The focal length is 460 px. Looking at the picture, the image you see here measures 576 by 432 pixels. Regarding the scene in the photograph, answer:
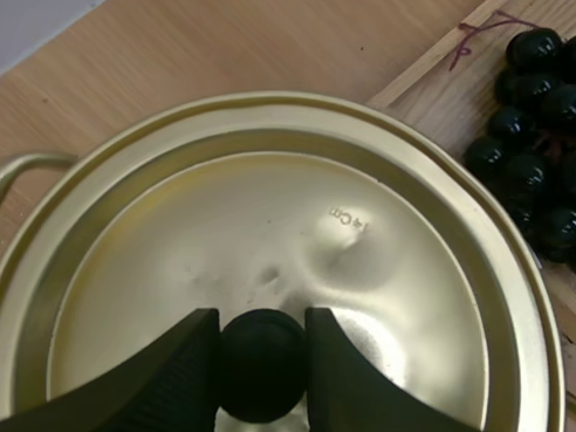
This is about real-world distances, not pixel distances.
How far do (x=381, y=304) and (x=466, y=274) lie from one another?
0.034 m

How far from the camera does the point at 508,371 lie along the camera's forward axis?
15.0 cm

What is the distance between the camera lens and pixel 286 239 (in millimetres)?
152

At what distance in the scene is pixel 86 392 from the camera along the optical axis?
77 mm

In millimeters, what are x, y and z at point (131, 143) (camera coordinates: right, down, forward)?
(-51, -24, 151)

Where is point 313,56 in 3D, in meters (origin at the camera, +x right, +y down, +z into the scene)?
(0.014, -0.089, 0.255)

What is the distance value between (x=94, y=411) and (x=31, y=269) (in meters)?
0.093

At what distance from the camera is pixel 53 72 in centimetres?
24.9

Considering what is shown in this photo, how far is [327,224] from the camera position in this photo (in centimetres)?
15.3

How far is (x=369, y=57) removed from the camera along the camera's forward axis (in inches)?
10.04

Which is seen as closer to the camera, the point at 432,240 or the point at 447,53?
the point at 432,240

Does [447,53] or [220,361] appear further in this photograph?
[447,53]

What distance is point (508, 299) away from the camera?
0.153 meters

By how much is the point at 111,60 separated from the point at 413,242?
192 mm

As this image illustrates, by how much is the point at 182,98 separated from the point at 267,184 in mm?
117

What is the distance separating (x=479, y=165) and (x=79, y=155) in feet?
0.657

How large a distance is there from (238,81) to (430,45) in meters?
0.112

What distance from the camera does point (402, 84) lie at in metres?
0.226

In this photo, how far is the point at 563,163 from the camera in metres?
0.177

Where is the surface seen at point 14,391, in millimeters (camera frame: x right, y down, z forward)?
(-81, 52, 138)

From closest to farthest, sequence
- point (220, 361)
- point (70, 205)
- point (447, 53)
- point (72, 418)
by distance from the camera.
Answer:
1. point (72, 418)
2. point (220, 361)
3. point (70, 205)
4. point (447, 53)

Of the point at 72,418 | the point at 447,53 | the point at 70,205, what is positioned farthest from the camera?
the point at 447,53
